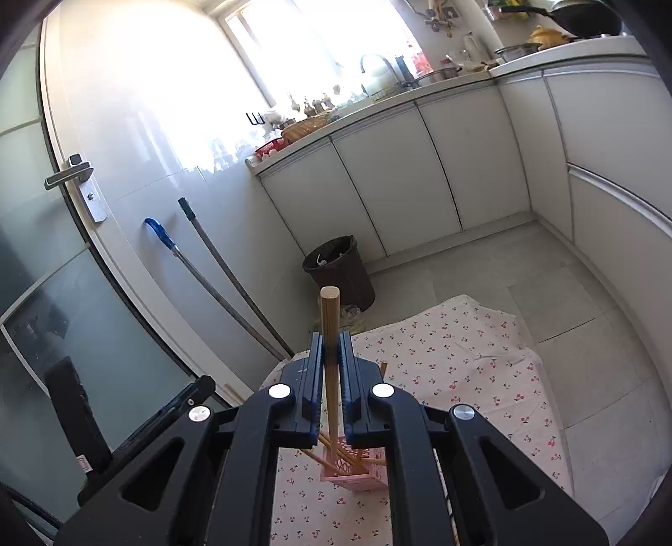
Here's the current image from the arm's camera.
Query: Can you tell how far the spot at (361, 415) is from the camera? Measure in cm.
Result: ~6.9 cm
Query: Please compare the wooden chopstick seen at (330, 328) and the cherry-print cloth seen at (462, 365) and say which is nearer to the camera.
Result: the wooden chopstick
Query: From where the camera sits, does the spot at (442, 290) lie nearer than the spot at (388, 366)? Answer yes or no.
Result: no
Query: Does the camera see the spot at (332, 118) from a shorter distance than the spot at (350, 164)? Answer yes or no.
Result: no
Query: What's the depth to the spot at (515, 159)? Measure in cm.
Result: ~86.2 cm
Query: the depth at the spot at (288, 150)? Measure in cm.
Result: ~105.7 cm
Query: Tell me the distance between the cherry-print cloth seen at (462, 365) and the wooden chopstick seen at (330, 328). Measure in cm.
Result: ~41.6 cm
